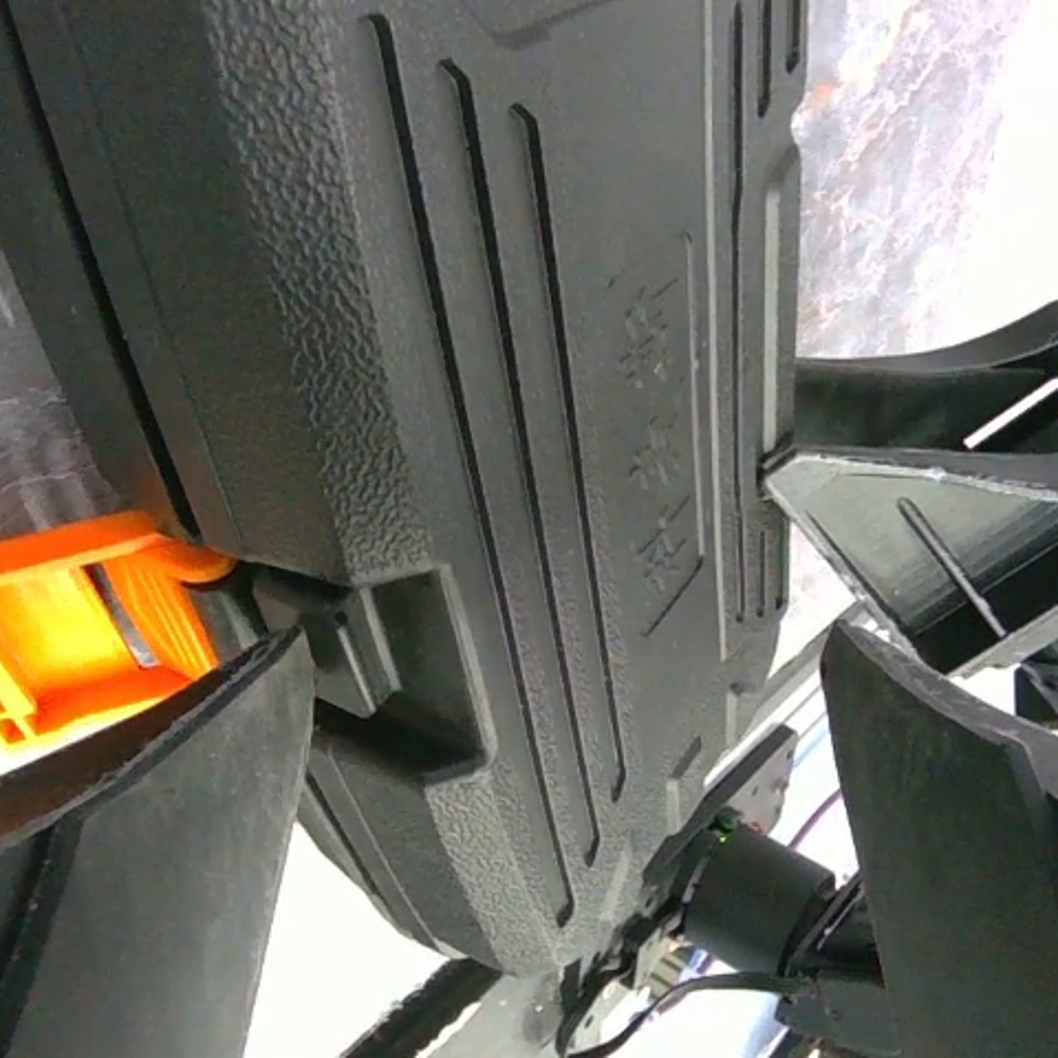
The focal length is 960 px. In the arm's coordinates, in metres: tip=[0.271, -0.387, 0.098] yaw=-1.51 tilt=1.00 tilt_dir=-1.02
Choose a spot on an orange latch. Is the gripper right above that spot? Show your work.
Orange latch: pixel (45, 629)
Spot straight below the gripper: (497, 619)
Gap right in the image ≈ -0.047 m
Gap up in the image ≈ 0.001 m
Image right, in the arm's axes = (cos(yaw), sin(yaw)) = (cos(-1.51), sin(-1.51)) = (0.061, -0.998)
Image up, in the arm's axes = (-sin(yaw), cos(yaw)) = (0.998, 0.061)
Move = gap right × image right + gap up × image up = -0.047 × (0.061, -0.998) + 0.001 × (0.998, 0.061) = (-0.002, 0.047) m
Target = tip + move = (0.271, -0.387) + (-0.002, 0.047) = (0.269, -0.340) m
Distance to move = √((-0.002)² + 0.047²) = 0.047 m
Lined up (within 0.02 m)? 0.047 ≥ 0.02, so no
